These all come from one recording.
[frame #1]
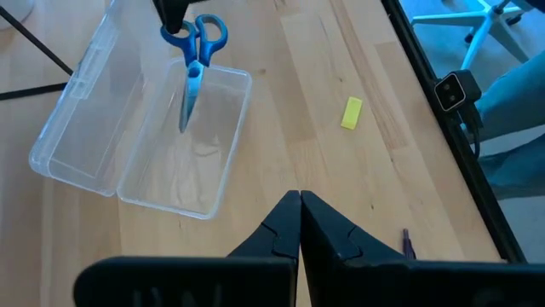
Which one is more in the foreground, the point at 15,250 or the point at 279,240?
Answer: the point at 279,240
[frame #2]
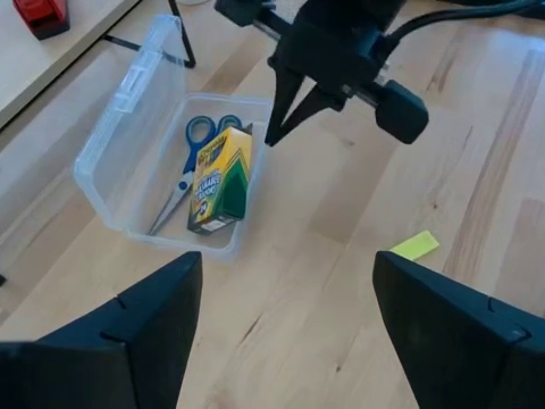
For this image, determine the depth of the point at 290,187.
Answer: approximately 17.3 inches
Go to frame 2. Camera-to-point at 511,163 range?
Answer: approximately 17.0 inches
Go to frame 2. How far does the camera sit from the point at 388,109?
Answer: approximately 11.2 inches
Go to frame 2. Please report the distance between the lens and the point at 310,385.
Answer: approximately 13.1 inches
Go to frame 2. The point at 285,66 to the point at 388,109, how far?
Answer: approximately 3.4 inches
